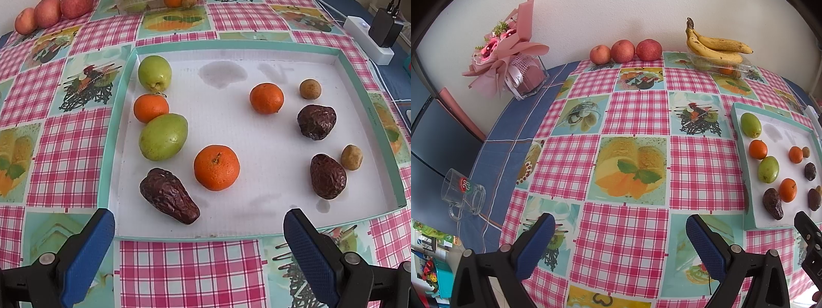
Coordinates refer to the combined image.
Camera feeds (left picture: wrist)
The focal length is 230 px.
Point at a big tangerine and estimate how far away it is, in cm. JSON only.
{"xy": [216, 167], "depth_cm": 18.0}
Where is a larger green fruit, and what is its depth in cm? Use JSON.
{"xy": [163, 136], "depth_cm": 19.6}
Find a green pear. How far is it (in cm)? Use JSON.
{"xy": [155, 73], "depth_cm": 23.4}
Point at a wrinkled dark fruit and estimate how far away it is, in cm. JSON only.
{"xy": [170, 195], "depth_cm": 17.5}
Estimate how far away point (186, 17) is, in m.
0.340
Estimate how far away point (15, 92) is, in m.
0.294
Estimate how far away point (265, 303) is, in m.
0.151
